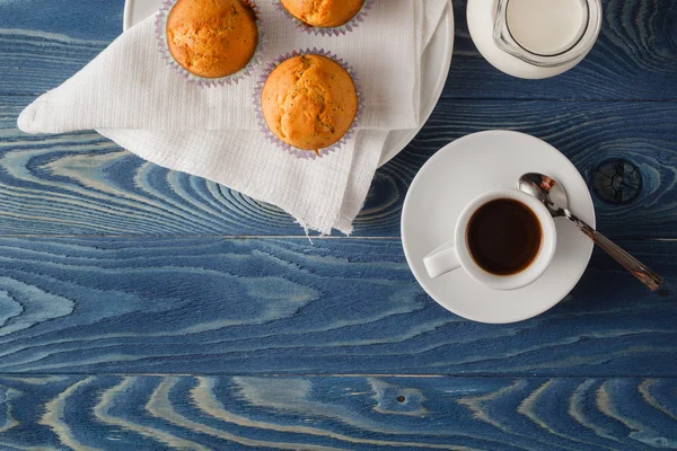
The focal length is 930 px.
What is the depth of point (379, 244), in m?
0.646
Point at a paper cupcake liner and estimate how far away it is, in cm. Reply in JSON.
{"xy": [283, 143], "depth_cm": 59.4}
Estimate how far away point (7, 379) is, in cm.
66.4
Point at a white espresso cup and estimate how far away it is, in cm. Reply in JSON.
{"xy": [465, 257], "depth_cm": 57.4}
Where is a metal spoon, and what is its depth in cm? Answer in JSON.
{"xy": [561, 209], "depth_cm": 59.4}
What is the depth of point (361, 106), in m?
0.587
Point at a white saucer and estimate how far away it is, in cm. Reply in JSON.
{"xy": [472, 180], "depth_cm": 60.7}
